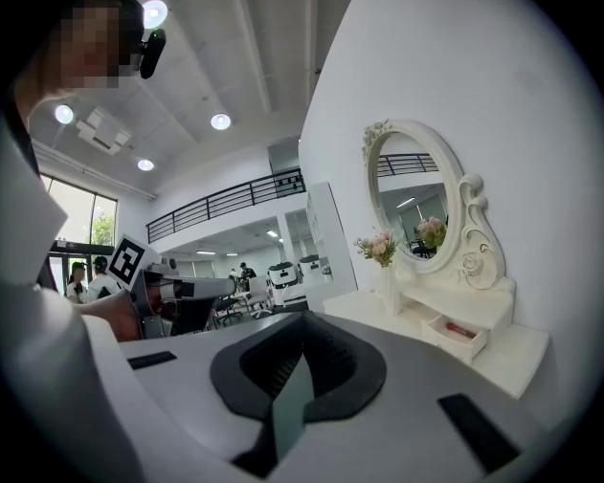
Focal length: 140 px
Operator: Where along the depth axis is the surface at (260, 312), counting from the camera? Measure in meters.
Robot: 2.953 m
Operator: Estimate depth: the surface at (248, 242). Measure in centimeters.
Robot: 505.1 cm
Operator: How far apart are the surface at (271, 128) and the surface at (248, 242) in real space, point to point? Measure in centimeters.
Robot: 396.1 cm
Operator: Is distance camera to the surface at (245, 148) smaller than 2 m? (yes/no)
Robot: no
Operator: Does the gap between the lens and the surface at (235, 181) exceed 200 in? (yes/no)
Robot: no
